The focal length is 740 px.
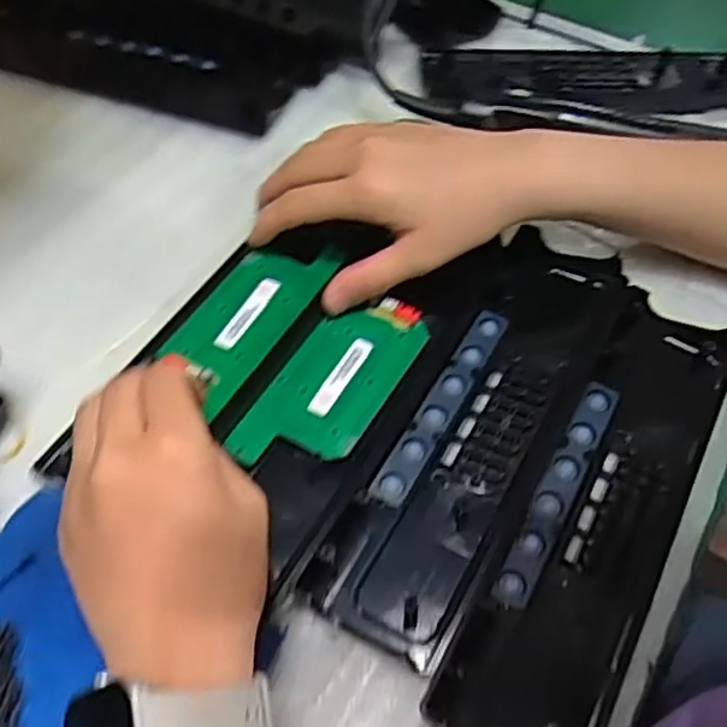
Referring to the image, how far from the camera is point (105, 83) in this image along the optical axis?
1.763 ft

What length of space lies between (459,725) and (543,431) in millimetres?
142

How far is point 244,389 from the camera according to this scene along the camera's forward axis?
374 millimetres

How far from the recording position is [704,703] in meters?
0.441

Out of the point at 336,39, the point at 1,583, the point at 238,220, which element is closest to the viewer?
the point at 1,583

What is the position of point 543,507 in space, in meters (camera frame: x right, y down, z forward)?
(0.084, 0.067, 0.347)

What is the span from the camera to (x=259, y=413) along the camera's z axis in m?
0.367

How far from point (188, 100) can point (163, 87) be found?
2.2 cm

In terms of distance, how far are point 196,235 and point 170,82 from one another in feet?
0.511

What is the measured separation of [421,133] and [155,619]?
0.267 meters

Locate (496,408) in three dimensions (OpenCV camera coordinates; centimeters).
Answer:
(6.7, 2.3, 37.4)

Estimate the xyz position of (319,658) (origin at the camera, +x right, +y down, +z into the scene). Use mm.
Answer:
(-19, 125, 314)

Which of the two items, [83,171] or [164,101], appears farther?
[164,101]

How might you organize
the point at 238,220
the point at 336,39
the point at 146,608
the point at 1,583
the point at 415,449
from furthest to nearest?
the point at 336,39
the point at 238,220
the point at 415,449
the point at 1,583
the point at 146,608

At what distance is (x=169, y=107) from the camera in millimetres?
521

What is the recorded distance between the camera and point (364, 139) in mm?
386

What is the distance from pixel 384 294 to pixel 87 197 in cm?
20.1

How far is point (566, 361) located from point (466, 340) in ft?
0.176

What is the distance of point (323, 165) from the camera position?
0.394m

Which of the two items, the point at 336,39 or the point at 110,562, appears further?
the point at 336,39

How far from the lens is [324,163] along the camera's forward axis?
1.294 feet

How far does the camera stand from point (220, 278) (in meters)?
0.416

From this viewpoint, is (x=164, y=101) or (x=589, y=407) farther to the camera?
(x=164, y=101)
